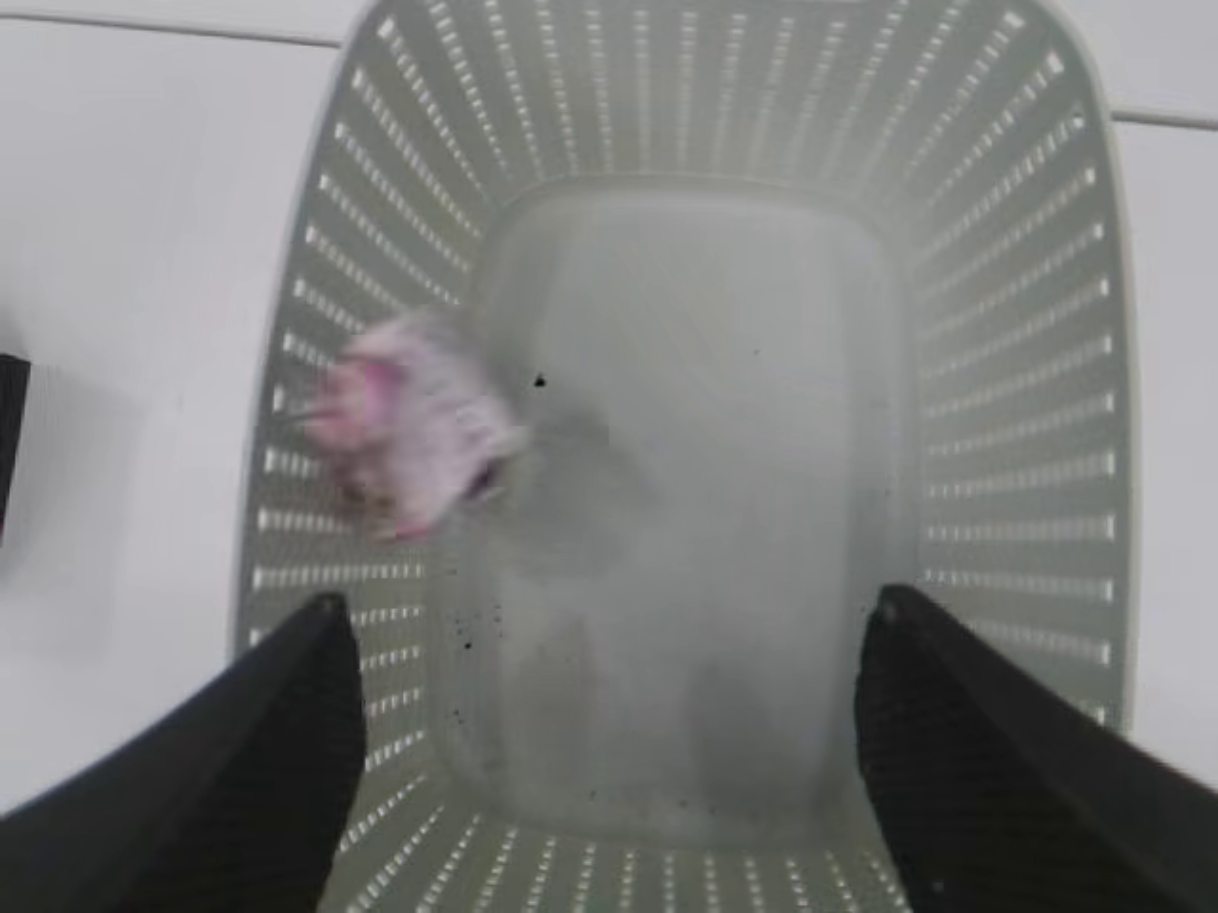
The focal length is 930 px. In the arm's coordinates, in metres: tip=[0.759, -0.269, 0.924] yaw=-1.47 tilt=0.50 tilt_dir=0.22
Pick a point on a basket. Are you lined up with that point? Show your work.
Basket: at (781, 257)
Spot straight below the gripper: (627, 549)
Error right in the picture ≈ 0.043 m
Error up in the picture ≈ 0.081 m
Picture right, in the arm's axes = (cos(yaw), sin(yaw)) = (cos(-1.47), sin(-1.47)) = (0.101, -0.995)
Picture up, in the arm's axes = (-sin(yaw), cos(yaw)) = (0.995, 0.101)
Move = error right × picture right + error up × picture up = 0.043 × (0.101, -0.995) + 0.081 × (0.995, 0.101) = (0.085, -0.035) m
Goal = tip + move = (0.759, -0.269) + (0.085, -0.035) = (0.844, -0.304) m
Distance to move = √(0.085² + (-0.035)²) = 0.092 m
Lined up (within 0.02 m)? 0.092 ≥ 0.02, so no
